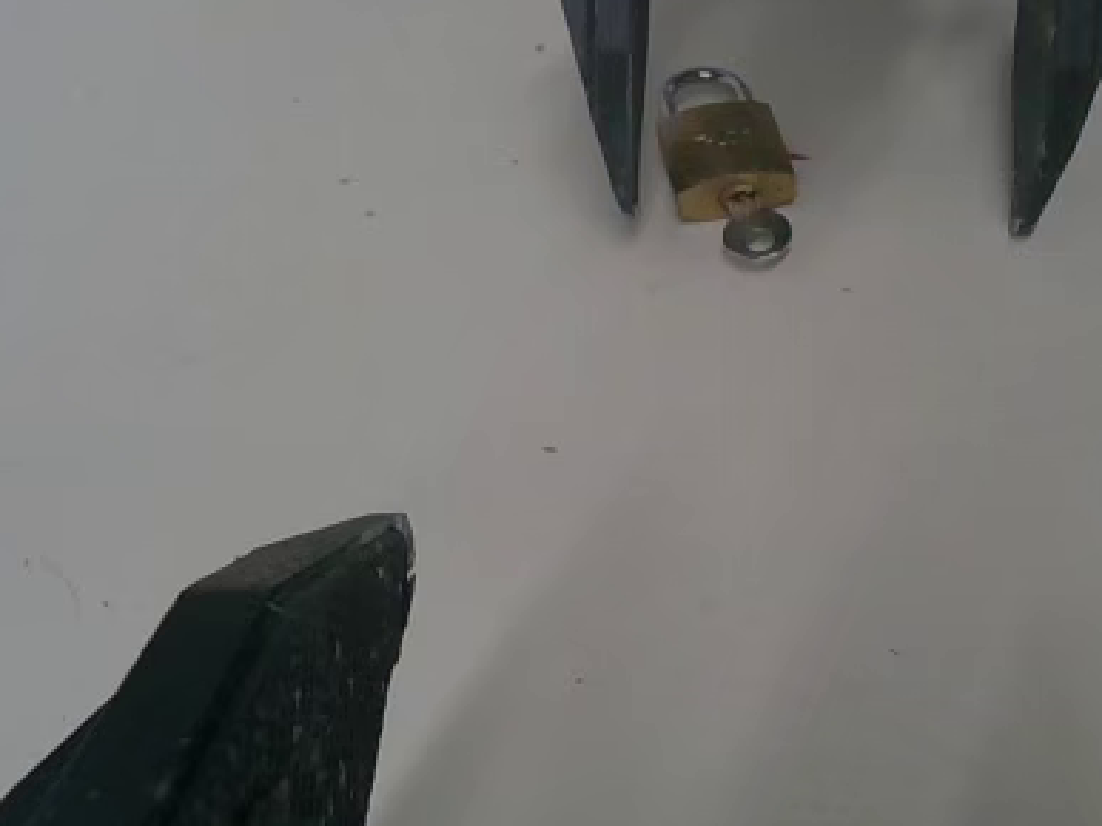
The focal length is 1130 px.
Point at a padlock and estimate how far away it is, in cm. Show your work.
Position in the image: (724, 155)
Opposite edges: (662, 153), (780, 128)
Size in the image = √((780 - 662)² + (153 - 128)²) = 121 px
Actual size ≈ 2.3 cm
Depth = focal length × actual size / size in the image = 1130 × 2.3 / 121 = 21.5 cm
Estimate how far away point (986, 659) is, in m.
0.15
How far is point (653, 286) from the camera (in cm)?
20.5
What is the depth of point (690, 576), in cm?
16.8
